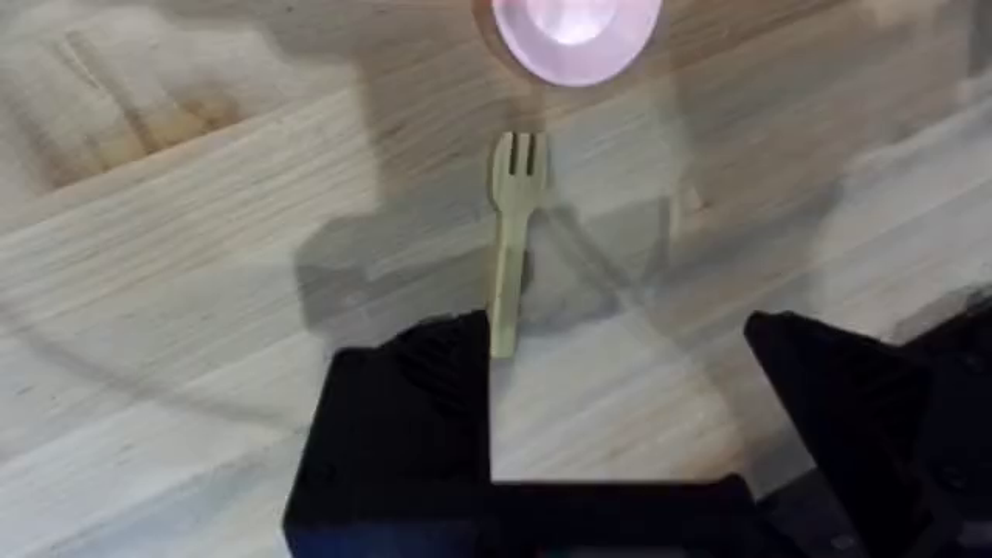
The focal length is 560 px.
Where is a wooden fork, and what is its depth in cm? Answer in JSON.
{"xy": [510, 239], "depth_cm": 27.5}
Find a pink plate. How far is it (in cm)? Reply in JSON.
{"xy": [574, 33], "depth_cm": 24.8}
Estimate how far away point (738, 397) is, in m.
0.368
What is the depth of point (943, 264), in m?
0.390
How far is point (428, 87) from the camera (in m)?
0.241
